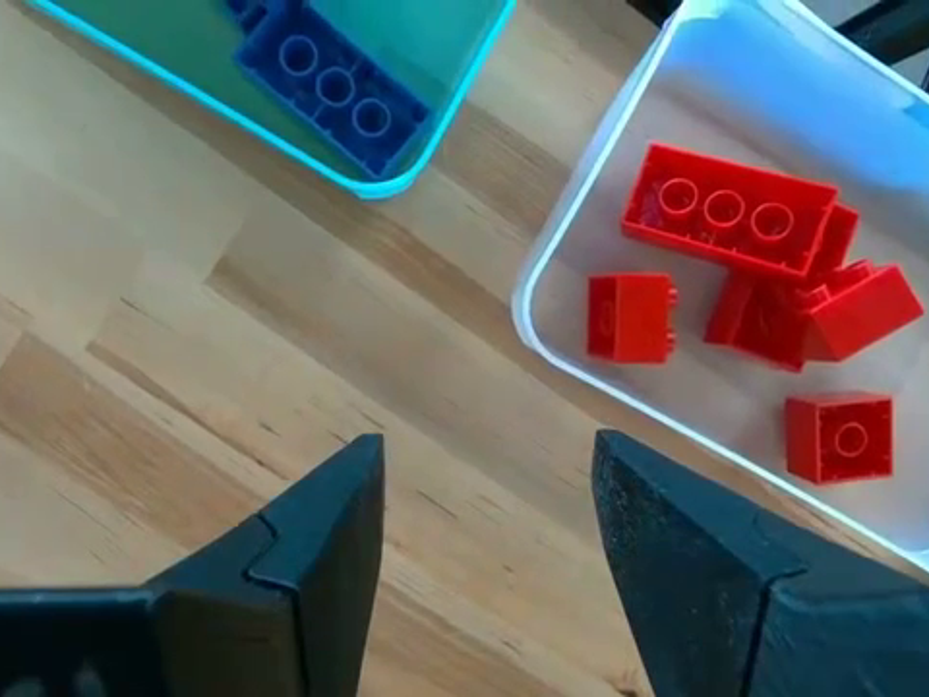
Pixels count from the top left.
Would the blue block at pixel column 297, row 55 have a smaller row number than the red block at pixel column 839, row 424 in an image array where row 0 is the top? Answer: yes
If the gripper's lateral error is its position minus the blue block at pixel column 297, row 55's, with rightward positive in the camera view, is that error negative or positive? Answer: positive
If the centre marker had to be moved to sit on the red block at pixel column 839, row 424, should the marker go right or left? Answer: right
